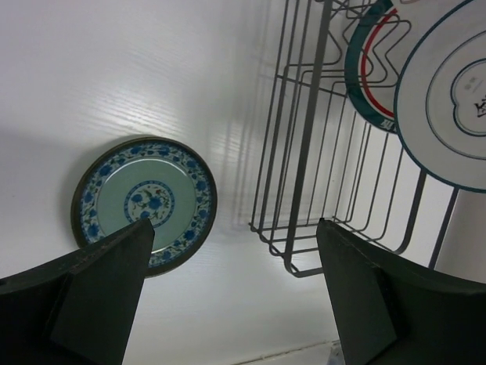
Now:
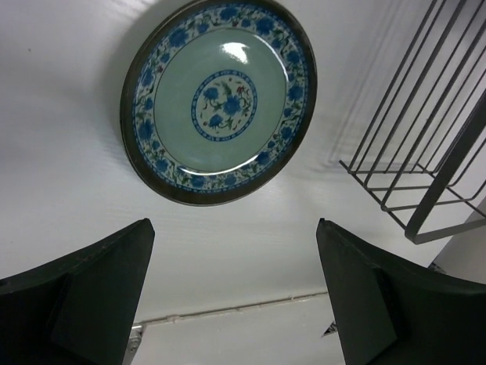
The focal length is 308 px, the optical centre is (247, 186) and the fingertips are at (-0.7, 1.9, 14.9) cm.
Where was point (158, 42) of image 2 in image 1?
[91, 176]
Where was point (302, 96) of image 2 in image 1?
[206, 187]
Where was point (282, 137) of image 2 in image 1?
[201, 217]
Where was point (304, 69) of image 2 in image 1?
[200, 170]
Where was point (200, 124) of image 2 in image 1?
[133, 219]
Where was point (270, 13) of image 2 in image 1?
[164, 144]
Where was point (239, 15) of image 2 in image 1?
[143, 149]
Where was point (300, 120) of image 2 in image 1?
[210, 203]
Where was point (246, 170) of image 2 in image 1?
[177, 246]
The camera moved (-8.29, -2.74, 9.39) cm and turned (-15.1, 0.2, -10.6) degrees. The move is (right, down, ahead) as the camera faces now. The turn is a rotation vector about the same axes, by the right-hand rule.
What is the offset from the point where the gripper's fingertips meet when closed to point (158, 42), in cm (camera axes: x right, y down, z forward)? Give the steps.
Match in image 1: (91, 176)
Lens distortion: small
Corrected for the turn = (91, 176) rotated by (15.1, -0.2, 10.6) degrees = (93, 61)
Parallax in x = 93 - 158 = -65 px
Pixels from centre = 93 - 247 = -154 px
Depth = (focal length * move right - pixels from centre * move ahead) / parallax = (308 * (-8.29) - (-154) * 9.39) / (-65) = (-2553.32 - (-1446.06)) / (-65) = -1107.26 / (-65) = 17.0 cm
Right of the camera = (x - centre x) * depth / focal length = (158 - 247) * 17.0 / 308 = -4.9 cm
Down from the camera = (y - centre y) * depth / focal length = (42 - 186) * 17.0 / 308 = -7.9 cm
Offset = (right, down, depth) - fingertips = (-4.9, -7.9, 17.0) - (-0.7, 1.9, 14.9) = (-4.2, -9.8, 2.1) cm
Between the fingers? no
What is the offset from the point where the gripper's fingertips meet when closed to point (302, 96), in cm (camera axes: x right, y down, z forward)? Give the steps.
Match in image 1: (206, 187)
Lens distortion: small
Corrected for the turn = (206, 187) rotated by (15.1, -0.2, 10.6) degrees = (212, 96)
Parallax in x = 212 - 302 = -90 px
Pixels from centre = 212 - 247 = -35 px
Depth = (focal length * move right - pixels from centre * move ahead) / parallax = (308 * (-8.29) - (-35) * 9.39) / (-90) = (-2553.32 - (-328.65)) / (-90) = -2224.67 / (-90) = 24.7 cm
Right of the camera = (x - centre x) * depth / focal length = (302 - 247) * 24.7 / 308 = 4.4 cm
Down from the camera = (y - centre y) * depth / focal length = (96 - 186) * 24.7 / 308 = -7.2 cm
Offset = (right, down, depth) - fingertips = (4.4, -7.2, 24.7) - (-0.7, 1.9, 14.9) = (5.1, -9.1, 9.8) cm
Between the fingers? no
